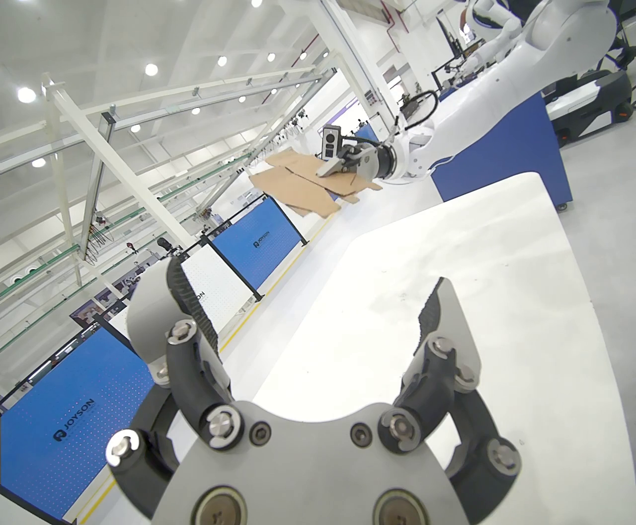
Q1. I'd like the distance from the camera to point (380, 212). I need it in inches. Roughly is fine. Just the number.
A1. 127

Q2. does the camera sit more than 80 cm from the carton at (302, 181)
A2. No.

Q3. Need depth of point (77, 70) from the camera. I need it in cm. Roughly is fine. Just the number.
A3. 284

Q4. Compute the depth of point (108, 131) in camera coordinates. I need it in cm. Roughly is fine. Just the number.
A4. 324

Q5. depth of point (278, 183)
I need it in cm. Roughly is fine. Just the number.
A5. 38

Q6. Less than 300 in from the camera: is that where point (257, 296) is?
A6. Yes.

